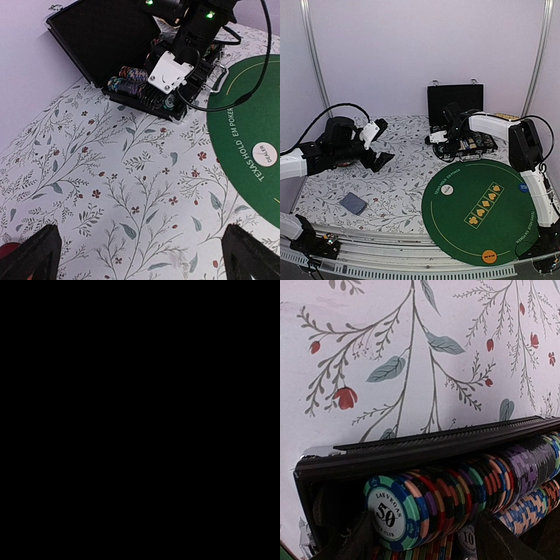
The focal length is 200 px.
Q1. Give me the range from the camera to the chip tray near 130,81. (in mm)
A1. 427

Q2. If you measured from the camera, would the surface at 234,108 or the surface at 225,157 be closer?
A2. surface at 225,157

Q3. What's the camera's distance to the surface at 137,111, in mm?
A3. 429

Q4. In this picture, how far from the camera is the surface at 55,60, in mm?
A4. 478

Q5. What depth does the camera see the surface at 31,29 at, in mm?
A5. 384

